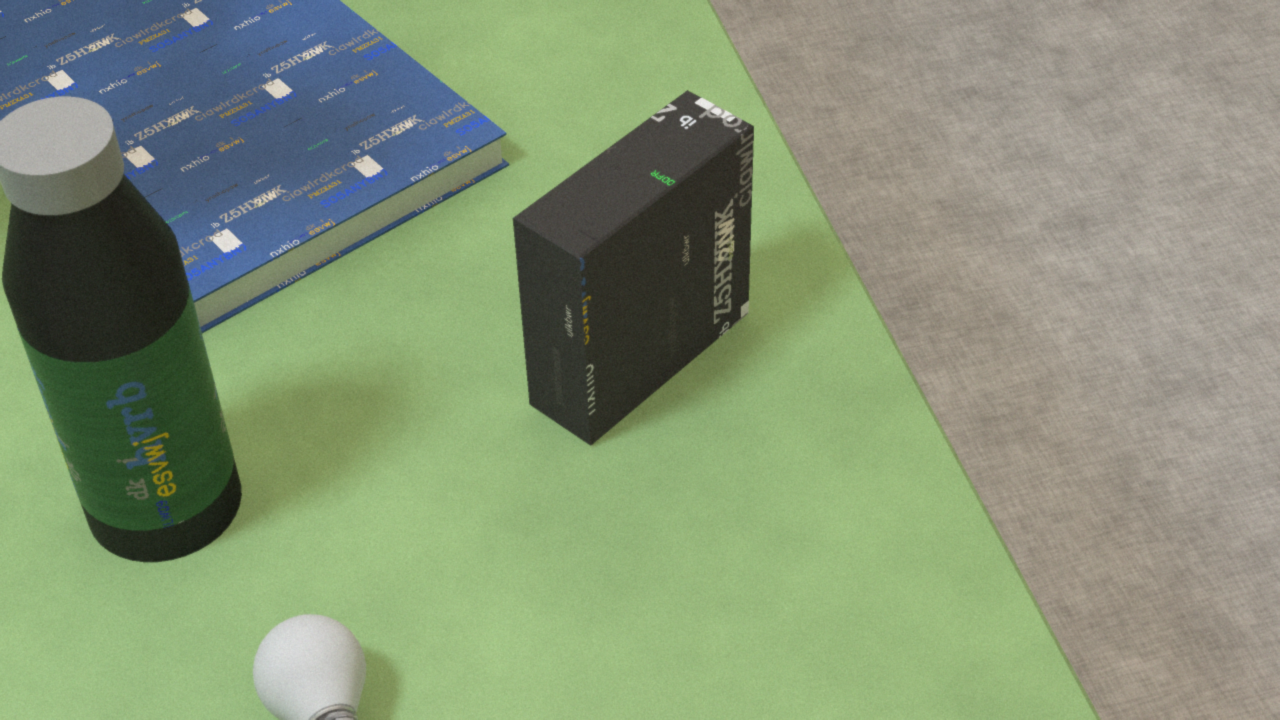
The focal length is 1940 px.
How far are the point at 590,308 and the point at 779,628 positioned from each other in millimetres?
105

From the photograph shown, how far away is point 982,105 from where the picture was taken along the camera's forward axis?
185.1cm

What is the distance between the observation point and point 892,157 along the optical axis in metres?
1.801

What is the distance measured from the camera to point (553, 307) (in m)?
0.560

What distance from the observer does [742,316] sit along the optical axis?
2.060 feet

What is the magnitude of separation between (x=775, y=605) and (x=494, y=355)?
0.429ft

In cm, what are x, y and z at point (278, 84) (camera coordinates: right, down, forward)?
(-12.9, -9.8, 69.4)

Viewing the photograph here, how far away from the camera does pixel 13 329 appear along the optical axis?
2.076ft

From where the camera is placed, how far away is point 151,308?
1.647 ft

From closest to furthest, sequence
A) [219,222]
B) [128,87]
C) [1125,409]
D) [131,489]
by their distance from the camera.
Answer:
[131,489]
[219,222]
[128,87]
[1125,409]

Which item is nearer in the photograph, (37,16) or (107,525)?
(107,525)

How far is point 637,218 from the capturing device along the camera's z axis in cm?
54.8

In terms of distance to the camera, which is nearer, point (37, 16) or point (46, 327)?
point (46, 327)

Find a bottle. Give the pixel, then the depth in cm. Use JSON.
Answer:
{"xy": [113, 337], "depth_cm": 50.0}

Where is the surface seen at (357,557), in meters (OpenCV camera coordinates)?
(-0.082, 0.057, 0.566)

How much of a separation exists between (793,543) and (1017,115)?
134.2 centimetres

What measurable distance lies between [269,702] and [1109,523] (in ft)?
3.580

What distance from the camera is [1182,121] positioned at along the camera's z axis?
1.829 meters
